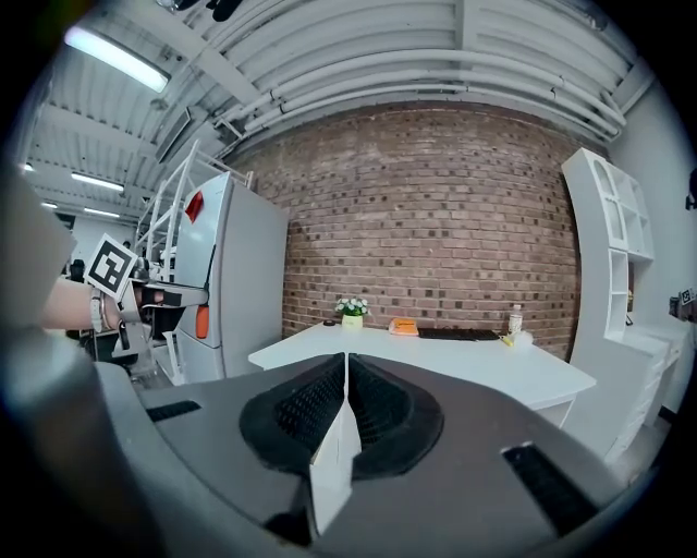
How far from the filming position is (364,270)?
3.350 ft

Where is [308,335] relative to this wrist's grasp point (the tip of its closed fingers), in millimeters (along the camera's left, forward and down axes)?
(192, 694, 245)

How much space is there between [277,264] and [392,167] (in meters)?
1.02

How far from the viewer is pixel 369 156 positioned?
1027 mm

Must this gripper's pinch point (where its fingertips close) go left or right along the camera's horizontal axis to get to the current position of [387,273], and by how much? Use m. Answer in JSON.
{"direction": "right", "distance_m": 0.242}

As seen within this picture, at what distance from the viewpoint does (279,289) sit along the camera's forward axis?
43.13 inches

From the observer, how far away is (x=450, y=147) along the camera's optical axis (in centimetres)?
85.2

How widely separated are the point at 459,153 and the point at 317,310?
1459 millimetres

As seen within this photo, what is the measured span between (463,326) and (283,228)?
1.32 m

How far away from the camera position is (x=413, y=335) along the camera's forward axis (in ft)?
2.68

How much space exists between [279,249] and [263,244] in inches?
6.42

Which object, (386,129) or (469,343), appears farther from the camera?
(386,129)

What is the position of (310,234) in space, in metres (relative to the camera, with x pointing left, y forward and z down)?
(0.266, 1.150, -0.298)

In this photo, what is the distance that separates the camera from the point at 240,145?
1476mm

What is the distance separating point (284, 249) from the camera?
44.70 inches

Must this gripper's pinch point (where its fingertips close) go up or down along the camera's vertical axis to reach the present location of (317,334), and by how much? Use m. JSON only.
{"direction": "down", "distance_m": 0.246}

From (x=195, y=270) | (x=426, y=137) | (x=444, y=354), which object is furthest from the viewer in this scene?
(x=426, y=137)

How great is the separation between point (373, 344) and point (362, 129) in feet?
4.98

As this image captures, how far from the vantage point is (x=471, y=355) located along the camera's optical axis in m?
0.55

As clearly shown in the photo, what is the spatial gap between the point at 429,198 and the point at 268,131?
1.82 meters

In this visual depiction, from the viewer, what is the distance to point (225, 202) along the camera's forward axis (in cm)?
63.4

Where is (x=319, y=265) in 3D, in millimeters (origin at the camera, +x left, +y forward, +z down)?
(195, 1119, -76)

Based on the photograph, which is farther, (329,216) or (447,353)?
(329,216)

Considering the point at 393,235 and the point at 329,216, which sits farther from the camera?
the point at 329,216

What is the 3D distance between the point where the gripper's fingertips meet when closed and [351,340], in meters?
0.71

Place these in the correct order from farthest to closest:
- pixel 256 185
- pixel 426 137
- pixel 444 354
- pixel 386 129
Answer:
pixel 256 185 → pixel 386 129 → pixel 426 137 → pixel 444 354

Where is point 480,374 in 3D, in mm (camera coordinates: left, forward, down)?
(-433, 406, 320)
